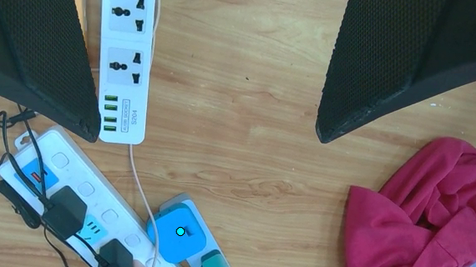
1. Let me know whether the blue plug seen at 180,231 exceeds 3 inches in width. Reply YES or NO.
NO
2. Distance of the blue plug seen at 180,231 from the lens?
roughly 16.6 inches
